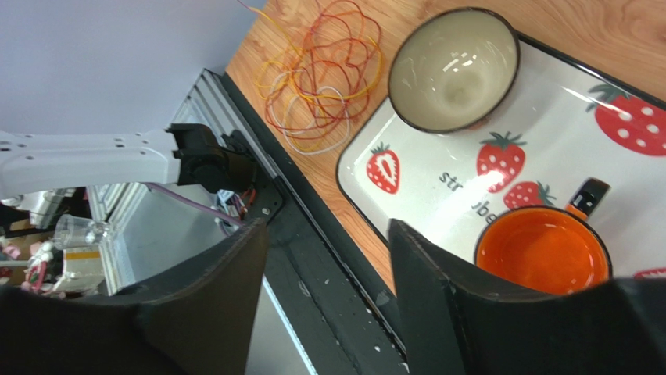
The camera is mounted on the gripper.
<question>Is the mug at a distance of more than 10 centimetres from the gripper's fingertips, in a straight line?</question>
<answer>Yes.</answer>
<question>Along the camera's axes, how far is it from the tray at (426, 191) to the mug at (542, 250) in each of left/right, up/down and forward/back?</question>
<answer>Right by 8.6 centimetres, then down by 5.4 centimetres, then back by 8.3 centimetres.</answer>
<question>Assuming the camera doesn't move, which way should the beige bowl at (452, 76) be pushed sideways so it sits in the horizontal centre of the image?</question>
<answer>Left.</answer>
